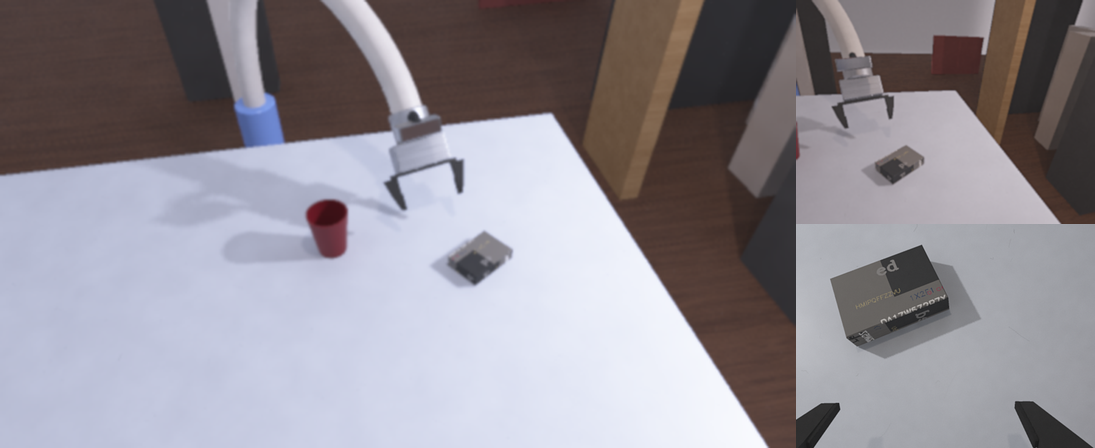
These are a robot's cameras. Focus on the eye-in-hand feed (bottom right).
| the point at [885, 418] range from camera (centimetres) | 17.6 |
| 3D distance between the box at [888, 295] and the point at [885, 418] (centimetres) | 9.7 |
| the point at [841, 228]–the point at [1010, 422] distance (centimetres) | 25.5 |
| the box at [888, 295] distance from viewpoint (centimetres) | 19.1 |
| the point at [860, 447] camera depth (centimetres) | 17.0 |
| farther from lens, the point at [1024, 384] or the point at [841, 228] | point at [841, 228] |
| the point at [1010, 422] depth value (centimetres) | 17.0 |
